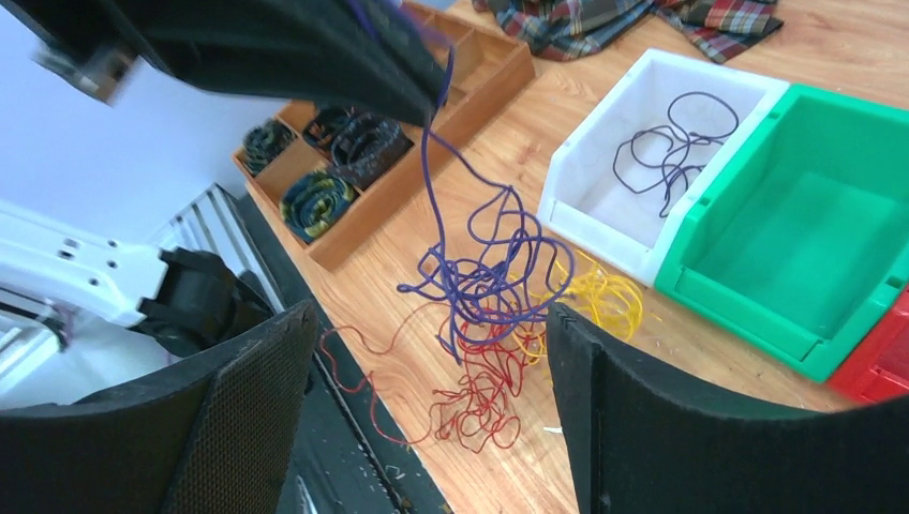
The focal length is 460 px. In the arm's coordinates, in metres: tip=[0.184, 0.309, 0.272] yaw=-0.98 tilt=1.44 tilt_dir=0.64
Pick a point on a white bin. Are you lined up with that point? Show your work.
White bin: at (585, 186)
Spot straight below the gripper: (559, 450)
Error right in the picture ≈ 0.056 m
Error up in the picture ≈ 0.230 m
Picture right, in the arm's axes = (cos(yaw), sin(yaw)) = (cos(-0.98), sin(-0.98)) = (0.557, -0.830)
Picture up, in the arm's axes = (-sin(yaw), cos(yaw)) = (0.830, 0.557)
Move = error right · picture right + error up · picture up = 0.056 · (0.557, -0.830) + 0.230 · (0.830, 0.557) = (0.222, 0.082) m
Goal = tip + move = (0.184, 0.309) + (0.222, 0.082) = (0.406, 0.391) m
Length of the move = √(0.222² + 0.082²) = 0.237 m
Lined up (within 0.02 m)? 0.237 ≥ 0.02, so no
